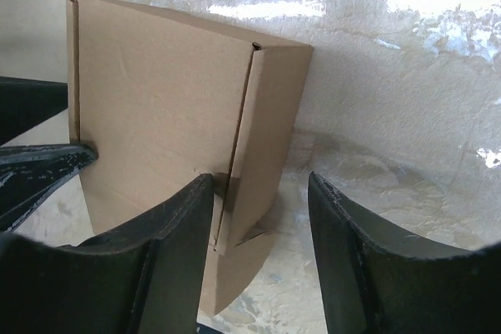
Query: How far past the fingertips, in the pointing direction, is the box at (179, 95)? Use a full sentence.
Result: The remaining forward travel before the fingers are even with the box at (179, 95) is 0.026 m.
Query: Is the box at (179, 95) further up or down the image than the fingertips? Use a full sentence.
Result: In the image, the box at (179, 95) appears further up.
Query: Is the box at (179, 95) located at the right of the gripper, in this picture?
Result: No
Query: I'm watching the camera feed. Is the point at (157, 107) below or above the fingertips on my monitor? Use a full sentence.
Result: In the picture, the point at (157, 107) is above the fingertips.
